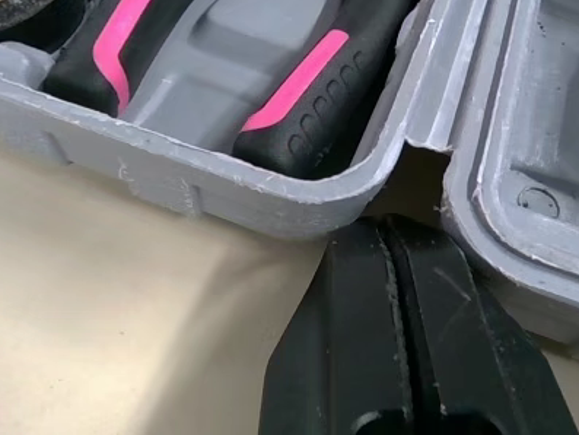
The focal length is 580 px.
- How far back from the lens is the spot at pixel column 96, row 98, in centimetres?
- About 9 cm.
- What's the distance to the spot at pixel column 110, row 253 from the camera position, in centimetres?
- About 10 cm.
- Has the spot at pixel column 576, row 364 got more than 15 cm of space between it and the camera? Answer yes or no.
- No.
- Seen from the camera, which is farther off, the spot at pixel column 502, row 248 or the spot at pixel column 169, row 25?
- The spot at pixel column 169, row 25.
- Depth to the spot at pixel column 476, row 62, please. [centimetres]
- About 9 cm.
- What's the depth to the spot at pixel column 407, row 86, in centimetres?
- About 9 cm.
